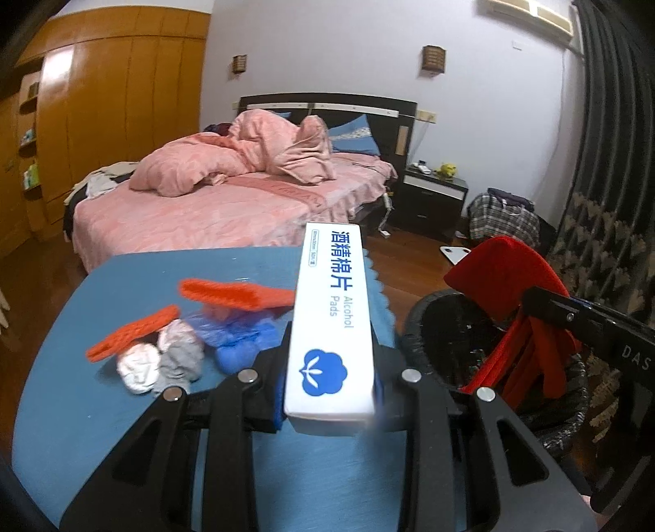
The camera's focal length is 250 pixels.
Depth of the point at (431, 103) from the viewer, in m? It's 1.64 metres away.
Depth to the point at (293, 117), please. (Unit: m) I'd say 2.17 metres.
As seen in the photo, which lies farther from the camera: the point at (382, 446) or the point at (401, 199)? Farther: the point at (401, 199)
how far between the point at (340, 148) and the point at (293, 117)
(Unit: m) Approximately 0.80 metres.
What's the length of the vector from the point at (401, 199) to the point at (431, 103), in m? Roughly 0.92 metres.
